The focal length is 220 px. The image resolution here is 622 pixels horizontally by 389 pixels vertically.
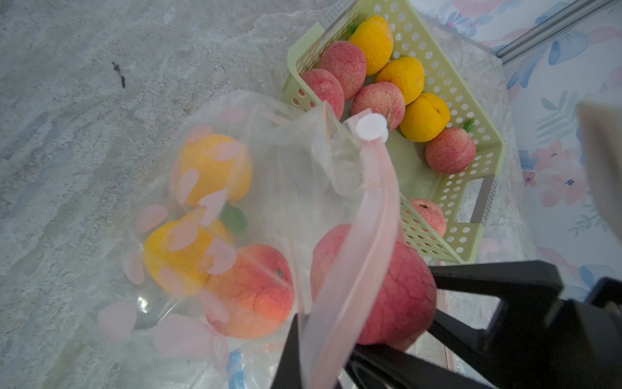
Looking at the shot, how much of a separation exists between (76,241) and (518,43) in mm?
895

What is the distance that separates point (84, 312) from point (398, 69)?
40.5 cm

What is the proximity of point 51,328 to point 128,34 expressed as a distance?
24.4 cm

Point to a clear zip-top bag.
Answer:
(269, 151)

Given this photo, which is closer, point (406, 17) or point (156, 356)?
point (156, 356)

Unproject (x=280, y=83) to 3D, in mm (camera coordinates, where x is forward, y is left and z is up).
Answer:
(273, 33, 134)

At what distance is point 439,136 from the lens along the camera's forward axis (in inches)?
13.08

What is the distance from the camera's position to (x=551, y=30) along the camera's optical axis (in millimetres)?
498

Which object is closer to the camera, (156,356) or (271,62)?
(156,356)

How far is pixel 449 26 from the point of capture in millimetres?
491

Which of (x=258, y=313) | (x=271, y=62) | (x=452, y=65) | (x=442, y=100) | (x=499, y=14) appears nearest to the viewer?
(x=258, y=313)

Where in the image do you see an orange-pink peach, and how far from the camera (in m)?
(251, 289), 0.144 m

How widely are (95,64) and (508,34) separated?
2.642 feet

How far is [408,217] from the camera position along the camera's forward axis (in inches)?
9.69

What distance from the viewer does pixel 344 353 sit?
0.067m

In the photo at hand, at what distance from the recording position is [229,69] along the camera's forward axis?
0.812 feet

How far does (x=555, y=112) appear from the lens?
0.511m

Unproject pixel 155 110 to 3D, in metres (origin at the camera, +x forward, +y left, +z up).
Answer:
(0.210, 0.146, 0.079)

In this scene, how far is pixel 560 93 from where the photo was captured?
50.5 cm
